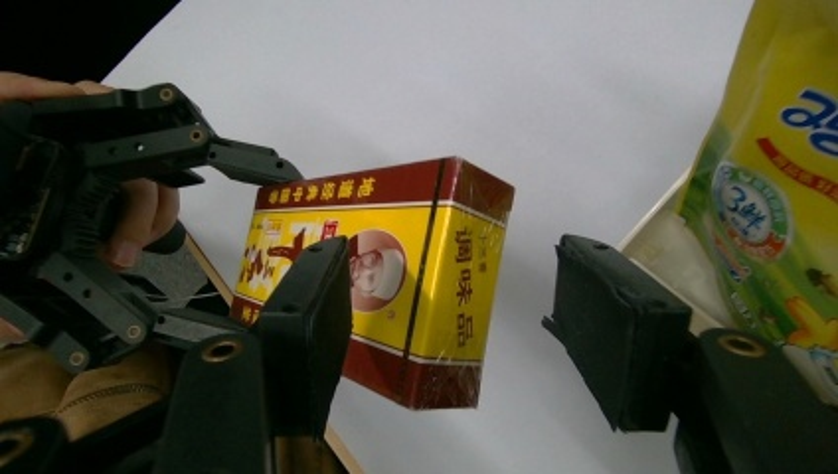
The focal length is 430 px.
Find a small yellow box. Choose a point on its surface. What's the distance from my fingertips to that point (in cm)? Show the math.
Where the fingertips would meet: pixel (452, 262), depth ≈ 11.2 cm
Small yellow box: pixel (419, 212), depth ≈ 11.3 cm
Forward = object depth − fingertip depth = 11.3 − 11.2 = 0.1 cm
Right of the fingertips ≈ -0.8 cm
Down from the fingertips ≈ -1.3 cm
Distance = √(forward² + right² + down²) = √(0.1² + (-0.8)² + (-1.3)²) = 1.5 cm
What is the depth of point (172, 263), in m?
1.236
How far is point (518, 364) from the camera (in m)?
0.262
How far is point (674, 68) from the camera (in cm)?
29.2
